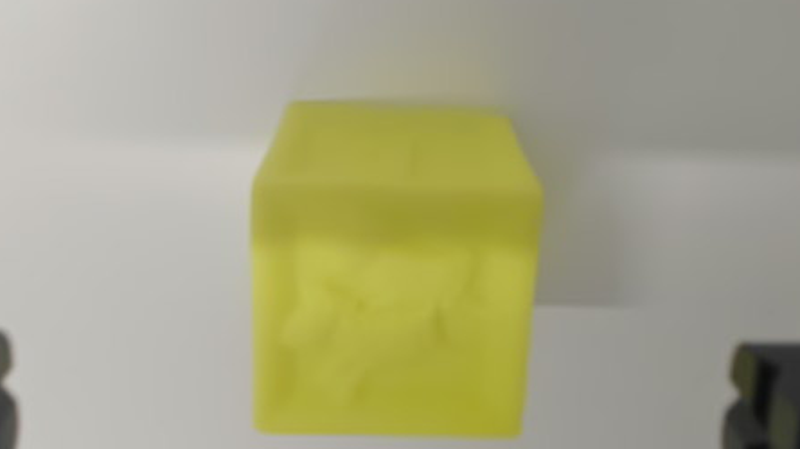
- true width of the small yellow cube: 5.3 cm
- max dimension of the small yellow cube: 7.5 cm
